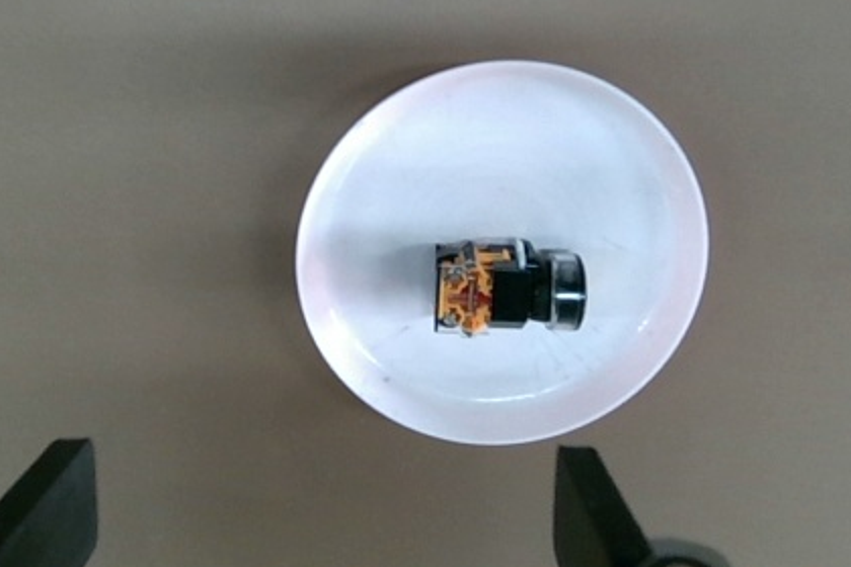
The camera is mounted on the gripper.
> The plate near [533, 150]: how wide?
Approx. 182 millimetres.
